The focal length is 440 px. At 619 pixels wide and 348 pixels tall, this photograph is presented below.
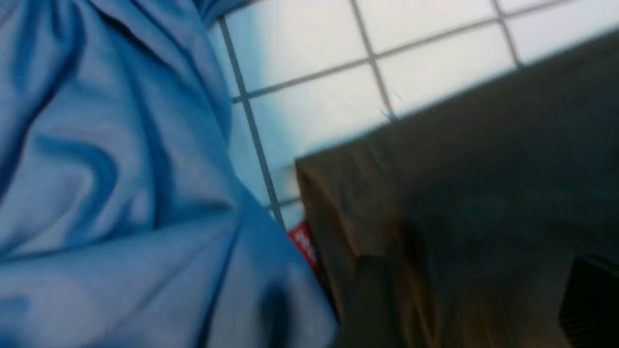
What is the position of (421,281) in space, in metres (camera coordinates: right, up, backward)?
(0.036, -0.033, -0.142)

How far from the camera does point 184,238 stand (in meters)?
0.12

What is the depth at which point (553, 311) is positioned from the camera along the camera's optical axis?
0.459ft

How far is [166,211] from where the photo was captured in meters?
0.13

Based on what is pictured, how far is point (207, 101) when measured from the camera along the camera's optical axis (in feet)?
0.46

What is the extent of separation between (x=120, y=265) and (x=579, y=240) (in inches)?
5.49

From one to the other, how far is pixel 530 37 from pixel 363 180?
0.08 m

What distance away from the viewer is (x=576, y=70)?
6.00 inches

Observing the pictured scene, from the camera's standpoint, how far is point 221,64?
0.523ft

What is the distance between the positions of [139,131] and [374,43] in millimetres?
87

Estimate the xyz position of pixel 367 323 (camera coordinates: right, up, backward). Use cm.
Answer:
(1.1, -2.8, -8.5)

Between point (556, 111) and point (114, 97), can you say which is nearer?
point (114, 97)

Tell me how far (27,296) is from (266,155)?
8.0cm

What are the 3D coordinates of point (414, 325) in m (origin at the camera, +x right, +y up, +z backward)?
(0.033, -0.047, -0.141)

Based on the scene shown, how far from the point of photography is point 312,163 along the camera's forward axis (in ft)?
0.49

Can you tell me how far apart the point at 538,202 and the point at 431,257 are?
0.04 m

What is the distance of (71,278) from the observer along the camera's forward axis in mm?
110

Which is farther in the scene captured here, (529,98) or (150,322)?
(529,98)

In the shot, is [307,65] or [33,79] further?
[307,65]

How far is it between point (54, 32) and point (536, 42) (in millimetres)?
156

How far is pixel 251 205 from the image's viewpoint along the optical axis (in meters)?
0.13
